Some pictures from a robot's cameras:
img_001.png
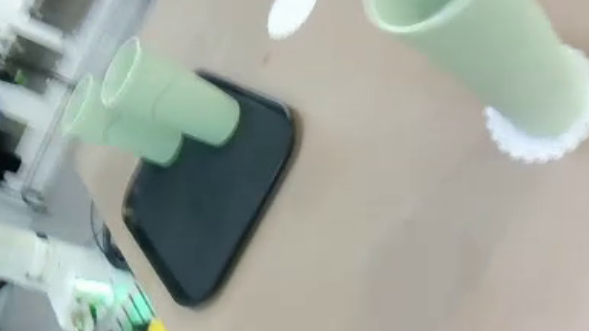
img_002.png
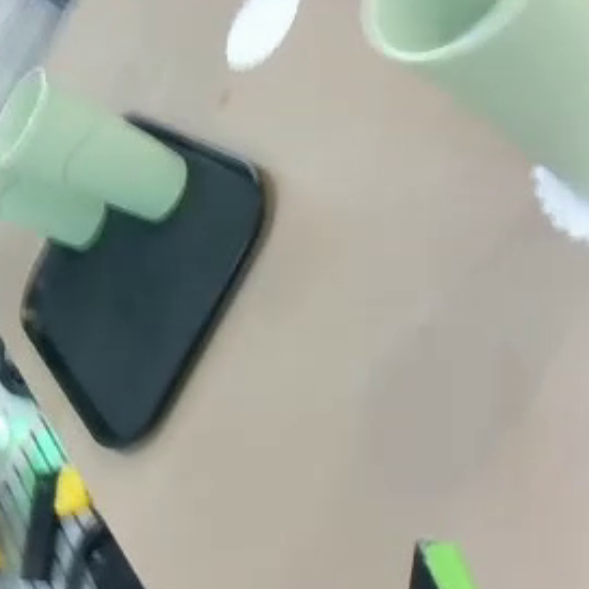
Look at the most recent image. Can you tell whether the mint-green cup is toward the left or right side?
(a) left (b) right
a
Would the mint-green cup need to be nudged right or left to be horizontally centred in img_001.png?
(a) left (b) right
b
